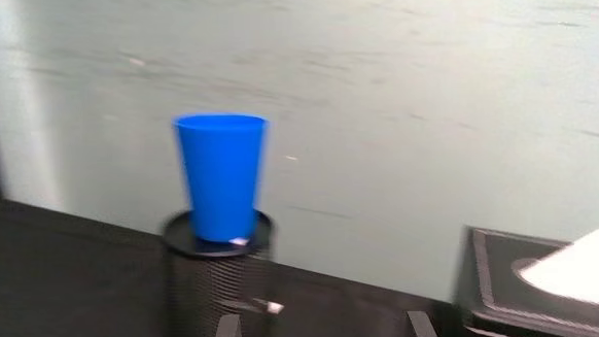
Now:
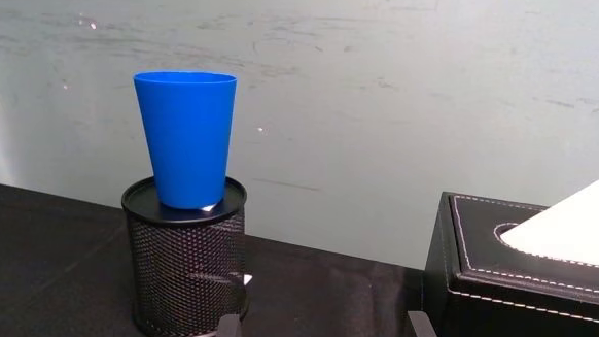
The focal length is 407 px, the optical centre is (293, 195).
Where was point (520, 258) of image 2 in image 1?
[543, 298]
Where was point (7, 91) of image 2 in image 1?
[59, 121]
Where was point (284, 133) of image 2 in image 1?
[314, 162]
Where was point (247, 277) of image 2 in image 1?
[274, 305]
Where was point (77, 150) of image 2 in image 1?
[119, 176]
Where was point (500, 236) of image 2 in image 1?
[521, 274]
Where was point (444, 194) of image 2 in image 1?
[466, 228]
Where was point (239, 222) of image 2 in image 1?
[267, 254]
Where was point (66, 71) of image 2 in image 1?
[111, 103]
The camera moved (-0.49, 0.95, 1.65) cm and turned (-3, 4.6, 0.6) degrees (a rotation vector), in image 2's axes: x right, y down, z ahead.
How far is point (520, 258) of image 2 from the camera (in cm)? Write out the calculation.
Match in image 1: (543, 298)
Lens distortion: small
Corrected for the turn = (543, 298) rotated by (3, -4.6, -0.6) degrees = (498, 269)
Disparity in x = 498 - 520 = -22 px
Pixels from centre = 498 - 293 = 205 px
Depth = (focal length * move right - pixels from centre * move ahead) / disparity = (407 * (-0.49) - 205 * 1.65) / (-22) = (-199.43 - 338.25) / (-22) = -537.68 / (-22) = 24.4 cm
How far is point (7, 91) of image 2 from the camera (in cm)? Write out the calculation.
Match in image 1: (59, 121)
Lens distortion: small
Corrected for the turn = (59, 121) rotated by (3, -4.6, -0.6) degrees = (9, 97)
Disparity in y = 97 - 91 = 6 px, too small to triangulate
Estimated depth: about 82.4 cm
